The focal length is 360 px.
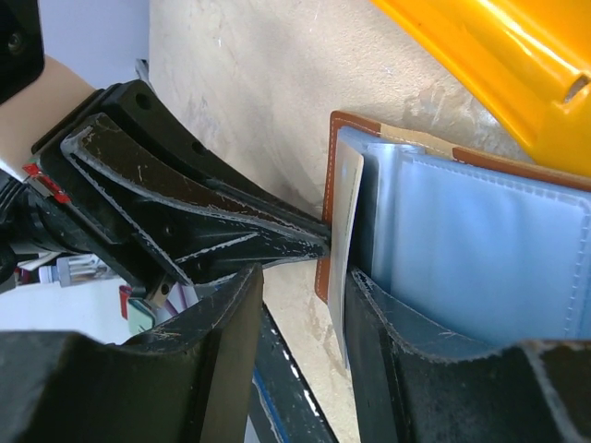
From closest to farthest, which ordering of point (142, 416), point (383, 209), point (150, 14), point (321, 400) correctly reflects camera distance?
1. point (142, 416)
2. point (383, 209)
3. point (321, 400)
4. point (150, 14)

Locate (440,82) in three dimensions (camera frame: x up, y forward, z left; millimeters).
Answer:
(52, 128, -49)

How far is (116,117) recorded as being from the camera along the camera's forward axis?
0.157 meters

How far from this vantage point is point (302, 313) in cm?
23.3

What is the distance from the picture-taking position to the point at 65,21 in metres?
0.511

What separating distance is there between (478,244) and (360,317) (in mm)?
36

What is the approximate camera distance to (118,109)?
0.154 meters

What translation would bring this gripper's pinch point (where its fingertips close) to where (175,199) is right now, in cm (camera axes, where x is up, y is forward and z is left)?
(3.0, 0.7, 5.3)

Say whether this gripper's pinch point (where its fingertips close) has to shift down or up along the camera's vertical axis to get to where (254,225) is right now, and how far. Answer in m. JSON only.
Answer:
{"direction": "up", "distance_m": 0.019}

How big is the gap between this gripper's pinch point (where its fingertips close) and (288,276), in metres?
0.094

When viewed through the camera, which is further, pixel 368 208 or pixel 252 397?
pixel 252 397

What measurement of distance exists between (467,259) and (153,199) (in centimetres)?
12.4

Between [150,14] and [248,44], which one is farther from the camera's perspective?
[150,14]

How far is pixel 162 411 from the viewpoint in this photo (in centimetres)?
5.5

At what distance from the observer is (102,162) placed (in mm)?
142

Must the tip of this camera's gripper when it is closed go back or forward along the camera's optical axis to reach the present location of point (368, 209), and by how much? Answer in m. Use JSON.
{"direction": "back", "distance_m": 0.022}

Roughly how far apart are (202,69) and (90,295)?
2.769 meters

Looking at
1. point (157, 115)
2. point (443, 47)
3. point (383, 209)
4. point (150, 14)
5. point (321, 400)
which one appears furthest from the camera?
point (150, 14)

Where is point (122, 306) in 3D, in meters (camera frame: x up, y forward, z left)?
(-0.167, 0.754, 0.377)

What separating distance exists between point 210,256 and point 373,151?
0.365 feet

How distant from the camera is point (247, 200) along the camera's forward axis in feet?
0.569

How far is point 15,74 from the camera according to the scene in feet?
0.462

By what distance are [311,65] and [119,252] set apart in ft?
0.452

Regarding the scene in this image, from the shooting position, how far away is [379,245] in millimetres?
123

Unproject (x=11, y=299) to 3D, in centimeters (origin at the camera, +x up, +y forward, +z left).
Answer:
(-49.0, 243.0, 197.3)

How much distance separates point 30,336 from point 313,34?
0.632 ft
